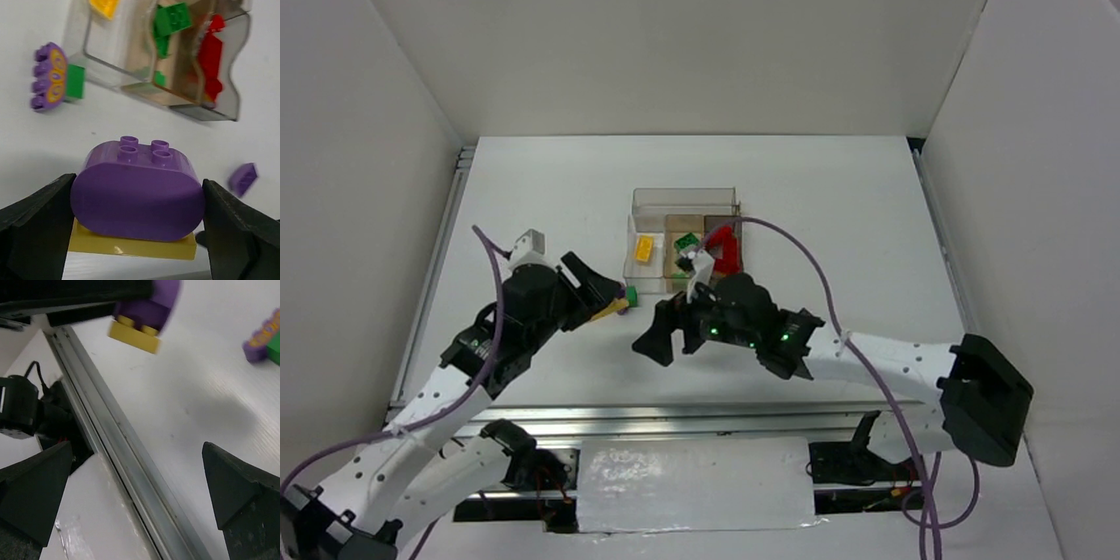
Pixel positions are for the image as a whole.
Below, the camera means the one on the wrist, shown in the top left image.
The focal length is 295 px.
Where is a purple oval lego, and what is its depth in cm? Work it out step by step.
Location: (138, 193)
Opposite edges: (73, 181), (202, 194)
Span in the image = √((202 − 73)² + (194 − 181)²) = 130 px
Actual span ≈ 5.7 cm
Distance = focal length × actual span / span in the image = 295 × 5.7 / 130 = 12.9 cm
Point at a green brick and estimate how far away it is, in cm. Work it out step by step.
Location: (76, 82)
Opposite edges: (74, 99), (76, 65)
Span in the image = √((76 − 74)² + (99 − 65)²) = 34 px
Actual span ≈ 3.3 cm
Distance = focal length × actual span / span in the image = 295 × 3.3 / 34 = 28.6 cm
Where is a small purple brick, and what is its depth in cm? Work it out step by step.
Location: (242, 178)
Opposite edges: (234, 171), (251, 184)
Span in the image = √((251 − 234)² + (184 − 171)²) = 21 px
Actual span ≈ 3.6 cm
Distance = focal length × actual span / span in the image = 295 × 3.6 / 21 = 50.6 cm
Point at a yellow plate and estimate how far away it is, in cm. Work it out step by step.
Location: (135, 245)
Opposite edges: (70, 235), (196, 246)
Span in the image = √((196 − 70)² + (246 − 235)²) = 126 px
Actual span ≈ 6.0 cm
Distance = focal length × actual span / span in the image = 295 × 6.0 / 126 = 14.0 cm
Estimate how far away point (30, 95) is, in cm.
29.1
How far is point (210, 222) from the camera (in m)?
0.125
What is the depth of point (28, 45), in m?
0.289
